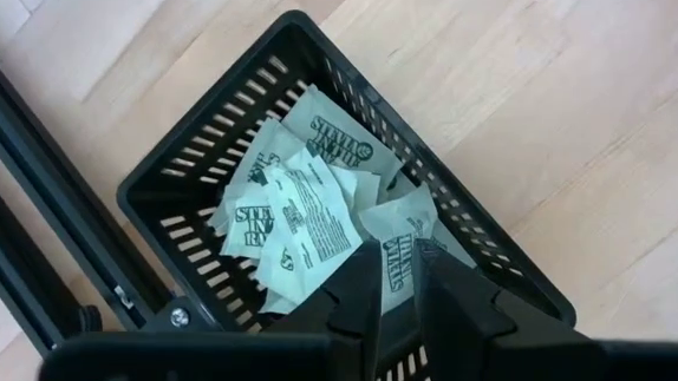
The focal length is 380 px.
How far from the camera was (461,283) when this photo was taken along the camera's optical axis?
0.250ft

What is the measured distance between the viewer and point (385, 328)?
194 mm

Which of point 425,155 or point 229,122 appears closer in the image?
point 425,155

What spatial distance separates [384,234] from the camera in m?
0.161

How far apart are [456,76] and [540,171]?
0.202 feet

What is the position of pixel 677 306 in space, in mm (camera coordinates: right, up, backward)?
(154, -53, -168)

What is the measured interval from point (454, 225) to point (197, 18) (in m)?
0.181

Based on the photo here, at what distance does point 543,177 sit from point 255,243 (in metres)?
0.139

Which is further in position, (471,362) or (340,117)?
(340,117)

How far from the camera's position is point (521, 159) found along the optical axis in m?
0.182

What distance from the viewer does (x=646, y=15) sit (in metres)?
0.169

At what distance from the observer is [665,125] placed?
0.168 m

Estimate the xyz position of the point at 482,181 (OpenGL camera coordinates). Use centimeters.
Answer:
(7.1, 0.5, -18.6)

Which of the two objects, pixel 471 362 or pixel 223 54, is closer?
pixel 471 362

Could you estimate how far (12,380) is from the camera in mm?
252

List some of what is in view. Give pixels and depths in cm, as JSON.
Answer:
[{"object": "black bin", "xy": [193, 168], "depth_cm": 18.1}]

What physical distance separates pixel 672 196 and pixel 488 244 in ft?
0.309

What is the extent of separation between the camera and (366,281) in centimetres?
7.8
